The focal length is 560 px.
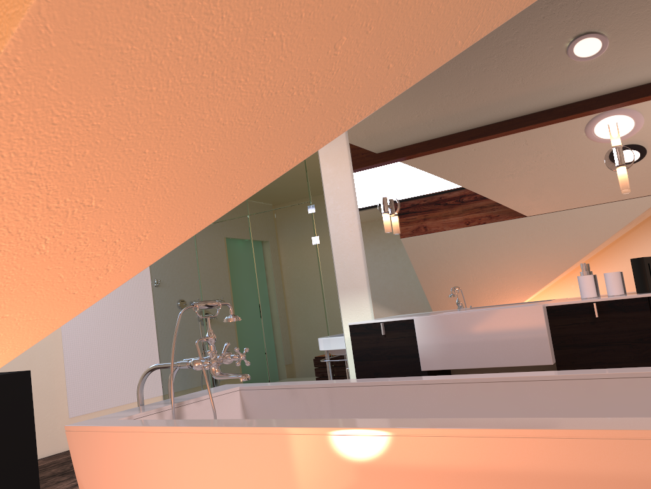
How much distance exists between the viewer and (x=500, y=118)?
10.1 feet

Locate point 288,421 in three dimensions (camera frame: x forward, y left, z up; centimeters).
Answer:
(147, 10, -40)

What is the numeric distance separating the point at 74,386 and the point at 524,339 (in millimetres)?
3973

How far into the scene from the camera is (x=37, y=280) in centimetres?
78

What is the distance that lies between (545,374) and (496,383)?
156 mm

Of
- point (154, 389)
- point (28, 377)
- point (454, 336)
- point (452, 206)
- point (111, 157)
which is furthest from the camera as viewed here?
point (154, 389)

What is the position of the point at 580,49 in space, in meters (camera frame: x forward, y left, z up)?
(2.90, -1.31, 1.12)

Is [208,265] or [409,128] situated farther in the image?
[208,265]

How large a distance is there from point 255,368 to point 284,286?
2.73 ft

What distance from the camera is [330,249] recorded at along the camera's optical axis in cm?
479

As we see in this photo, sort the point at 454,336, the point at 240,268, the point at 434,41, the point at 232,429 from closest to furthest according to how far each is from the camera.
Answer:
the point at 434,41
the point at 232,429
the point at 454,336
the point at 240,268

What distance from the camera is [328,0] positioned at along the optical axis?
2.13 feet

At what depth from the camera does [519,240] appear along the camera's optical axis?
9.84 ft

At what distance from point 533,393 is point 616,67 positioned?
191 centimetres

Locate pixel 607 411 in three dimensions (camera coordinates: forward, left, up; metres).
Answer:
(1.67, -0.83, -0.43)

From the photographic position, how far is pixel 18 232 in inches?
26.6

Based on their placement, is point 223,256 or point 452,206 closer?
point 452,206

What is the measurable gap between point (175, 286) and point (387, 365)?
129 inches

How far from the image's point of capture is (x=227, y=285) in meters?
5.35

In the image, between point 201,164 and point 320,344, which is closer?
point 201,164

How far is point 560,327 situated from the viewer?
256cm

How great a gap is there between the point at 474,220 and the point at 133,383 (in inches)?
151

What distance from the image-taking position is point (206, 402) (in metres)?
2.20
